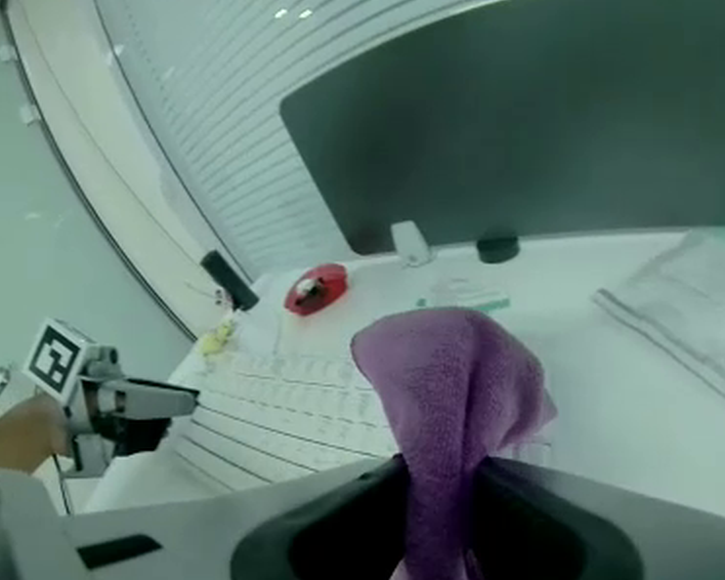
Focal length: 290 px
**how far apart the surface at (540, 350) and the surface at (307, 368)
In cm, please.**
19.4 cm

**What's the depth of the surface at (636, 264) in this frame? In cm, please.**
20.7 cm

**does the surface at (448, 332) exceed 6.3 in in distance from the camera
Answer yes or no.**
no

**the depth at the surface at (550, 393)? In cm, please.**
17.1 cm

